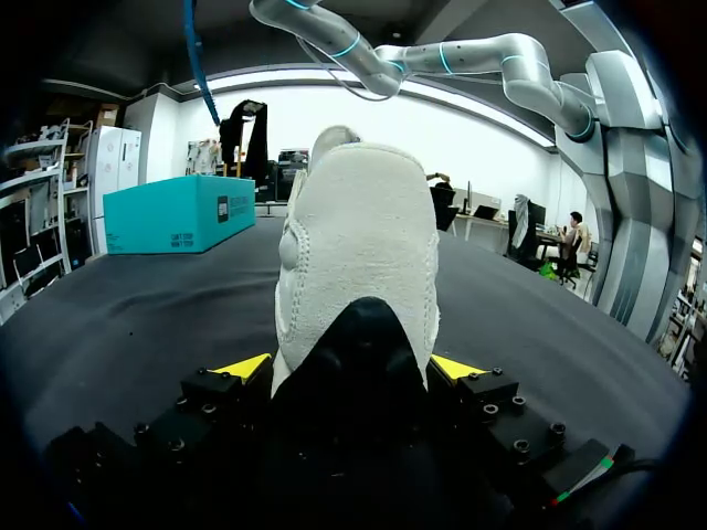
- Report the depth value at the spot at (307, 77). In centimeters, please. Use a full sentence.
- Measured from the camera, the spot at (307, 77) is 227.6 centimeters away.
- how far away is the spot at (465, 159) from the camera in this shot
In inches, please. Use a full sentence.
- The z-distance from the camera to the spot at (465, 159) is 120.2 inches.
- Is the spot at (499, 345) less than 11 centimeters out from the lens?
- No
